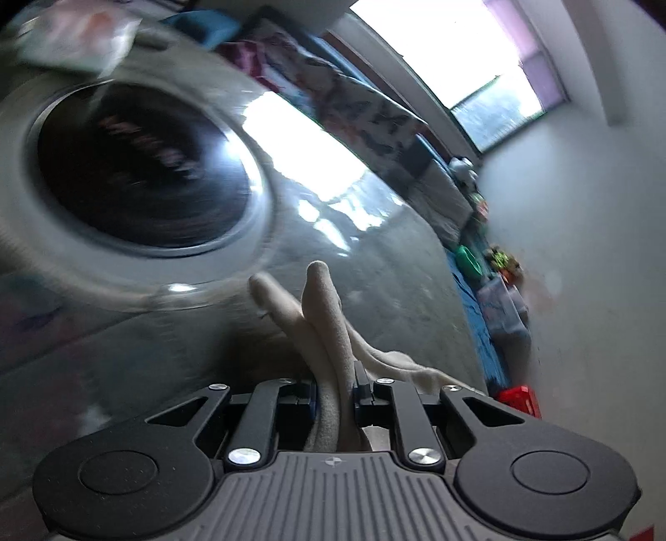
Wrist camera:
From the surface at x=338, y=250 to the surface at x=404, y=309 it is 13 centimetres.
The surface at x=404, y=309 has a depth from the camera of 41 centimetres.
The camera depth at the surface at x=509, y=323 is 186 centimetres.
By my estimate, the surface at x=494, y=237 is 247 centimetres from the camera.
